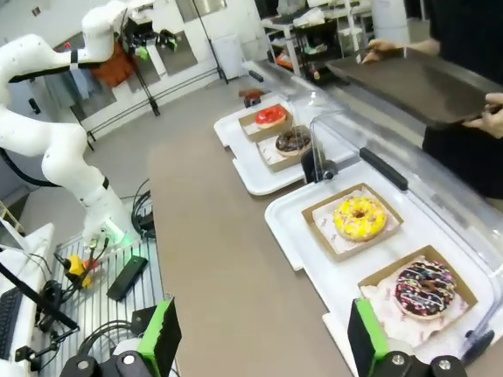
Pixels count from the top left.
<question>I need the width of the yellow donut located at (359,218). (in m) Leave out the unit.</question>
<answer>0.093</answer>
<question>Find the distance between the white tray located at (260,179) and the yellow donut located at (359,218). (in m) Leave out the unit.</question>
<answer>0.268</answer>
<question>Is the cardboard box located at (339,257) nearer the camera than the sprinkled donut located at (425,288), or is it the reverse?</question>
<answer>sprinkled donut</answer>
